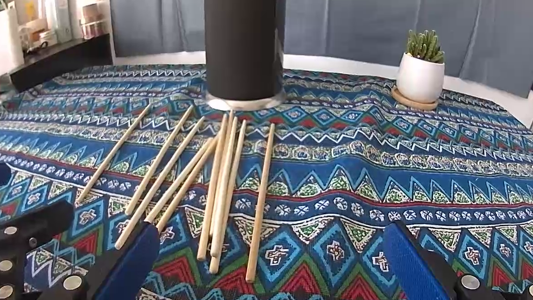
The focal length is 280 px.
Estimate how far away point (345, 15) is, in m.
0.544
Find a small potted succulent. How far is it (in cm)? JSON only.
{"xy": [420, 78], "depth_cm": 36.9}
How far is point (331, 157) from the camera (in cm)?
25.7
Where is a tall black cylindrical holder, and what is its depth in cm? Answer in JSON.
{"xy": [244, 12], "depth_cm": 29.7}
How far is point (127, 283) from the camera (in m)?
0.075
